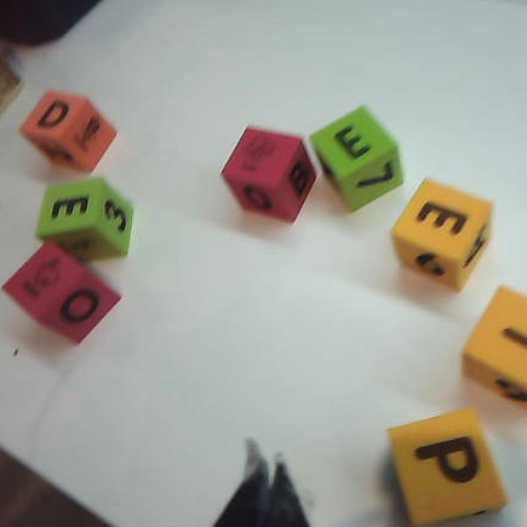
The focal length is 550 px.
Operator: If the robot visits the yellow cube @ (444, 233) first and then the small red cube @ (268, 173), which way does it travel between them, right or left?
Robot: left
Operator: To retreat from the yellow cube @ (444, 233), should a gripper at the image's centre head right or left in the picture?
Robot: left
